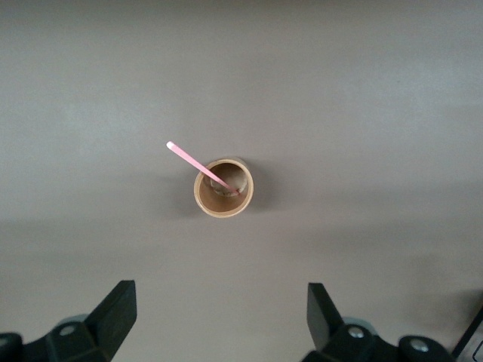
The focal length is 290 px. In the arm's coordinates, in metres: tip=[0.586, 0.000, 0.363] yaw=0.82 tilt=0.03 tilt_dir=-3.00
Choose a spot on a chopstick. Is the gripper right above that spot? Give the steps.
Chopstick: at (202, 167)
Where the gripper would land: (237, 207)
Offset right in the image ≈ -0.044 m
Offset up in the image ≈ 0.057 m
Image right, in the arm's axes = (cos(yaw), sin(yaw)) = (cos(0.82), sin(0.82)) = (0.682, 0.731)
Image up, in the arm's axes = (-sin(yaw), cos(yaw)) = (-0.731, 0.682)
Move = offset right × image right + offset up × image up = -0.044 × (0.682, 0.731) + 0.057 × (-0.731, 0.682) = (-0.072, 0.007) m
Goal = tip + move = (0.586, 0.000) + (-0.072, 0.007) = (0.514, 0.007) m
Length of the move = √((-0.072)² + 0.007²) = 0.072 m
Lined up (within 0.02 m)? 0.072 ≥ 0.02, so no
